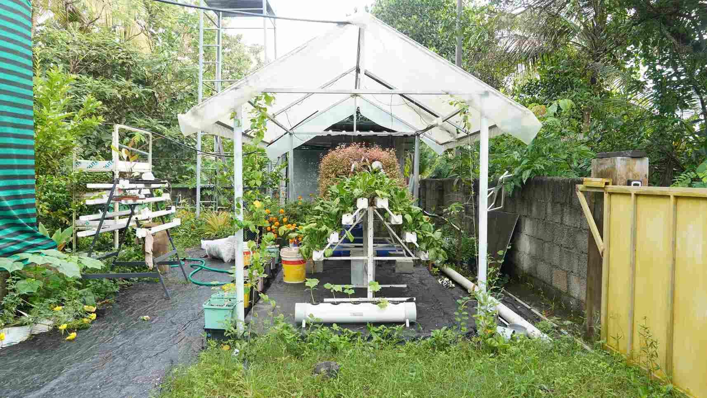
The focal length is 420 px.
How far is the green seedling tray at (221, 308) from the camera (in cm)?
322.1
